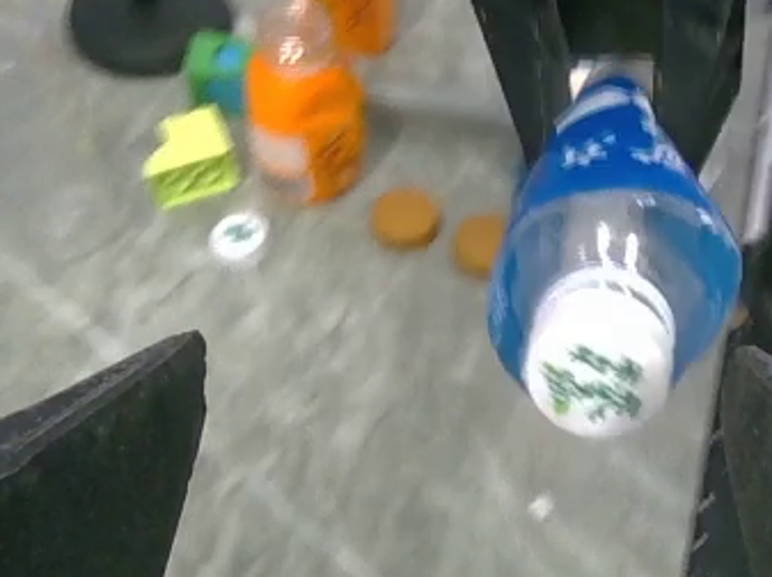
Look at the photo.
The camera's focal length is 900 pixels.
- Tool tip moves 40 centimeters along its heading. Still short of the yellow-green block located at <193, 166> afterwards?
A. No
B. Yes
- A.
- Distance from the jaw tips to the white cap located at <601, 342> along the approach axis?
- 2.0 centimeters
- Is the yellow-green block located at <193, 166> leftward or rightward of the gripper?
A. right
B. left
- B.
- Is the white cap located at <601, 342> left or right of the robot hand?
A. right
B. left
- A.
